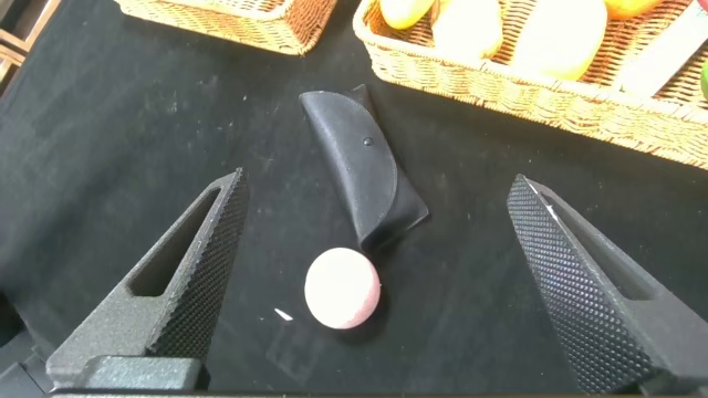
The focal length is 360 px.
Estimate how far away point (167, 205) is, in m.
0.447
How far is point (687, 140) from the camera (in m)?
0.254
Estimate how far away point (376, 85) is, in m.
0.389
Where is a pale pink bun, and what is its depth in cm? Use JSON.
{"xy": [343, 286], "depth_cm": 30.2}
